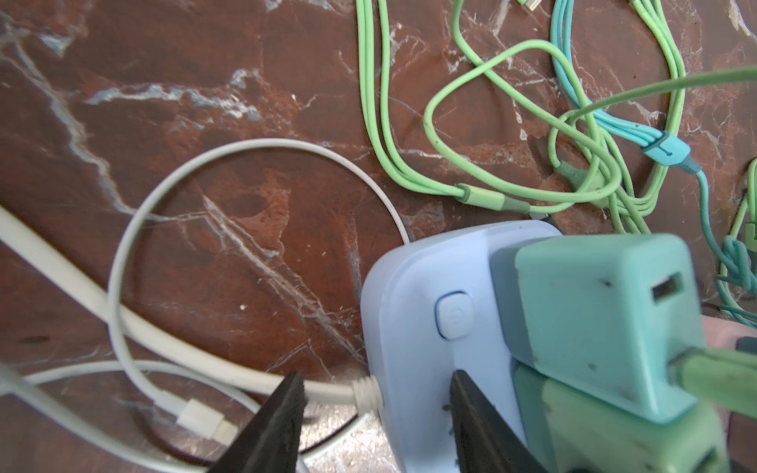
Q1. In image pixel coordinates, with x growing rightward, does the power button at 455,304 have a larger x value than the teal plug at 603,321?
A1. No

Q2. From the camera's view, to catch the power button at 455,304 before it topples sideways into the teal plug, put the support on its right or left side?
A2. Right

